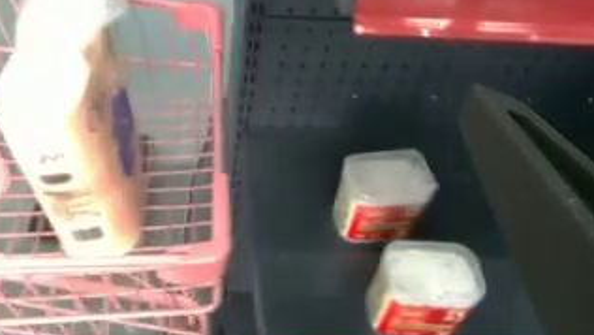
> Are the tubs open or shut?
They look shut.
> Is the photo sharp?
No, it is blurry, and the top of the beige package is overexposed.
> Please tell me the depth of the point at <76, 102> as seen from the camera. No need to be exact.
about 42 cm
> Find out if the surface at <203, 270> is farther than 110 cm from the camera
no
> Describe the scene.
A dark shelf with a perforated back panel holds two small tubs with pale lids and red labels. On the left, a pink wire basket or cart holds a tall beige package. A dark gripper part juts in from the right, and a shiny red strip runs along the top right.
